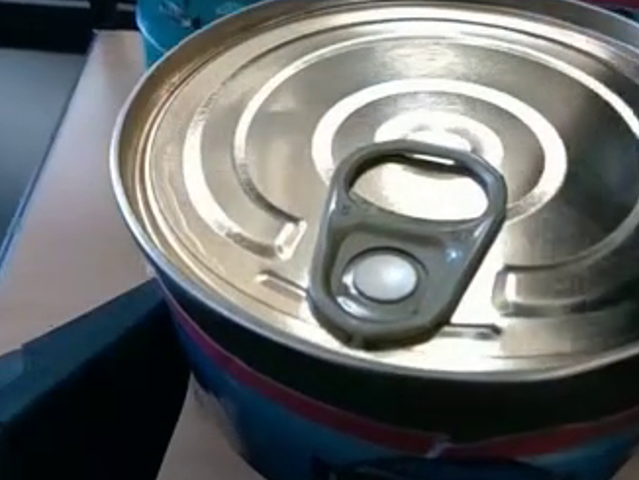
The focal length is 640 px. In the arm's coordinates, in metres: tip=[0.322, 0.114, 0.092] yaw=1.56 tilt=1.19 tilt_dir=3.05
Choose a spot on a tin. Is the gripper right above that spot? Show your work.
Tin: at (424, 236)
Where the gripper would land: (430, 295)
Gap right in the picture ≈ -0.010 m
Gap up in the picture ≈ -0.017 m, after correcting for the viewing angle (in raw pixels, the point is above the landing spot)
Picture right, in the arm's axes = (cos(yaw), sin(yaw)) = (cos(1.56), sin(1.56)) = (0.011, 1.000)
Picture up, in the arm's axes = (-sin(yaw), cos(yaw)) = (-1.000, 0.011)
Move = gap right × picture right + gap up × picture up = -0.010 × (0.011, 1.000) + (-0.017) × (-1.000, 0.011) = (0.017, -0.010) m
Target = tip + move = (0.322, 0.114) + (0.017, -0.010) = (0.339, 0.104) m
Length of the move = √(0.017² + (-0.010)²) = 0.01972 m
Lined up (within 0.02 m)? 0.01972 < 0.02, so yes
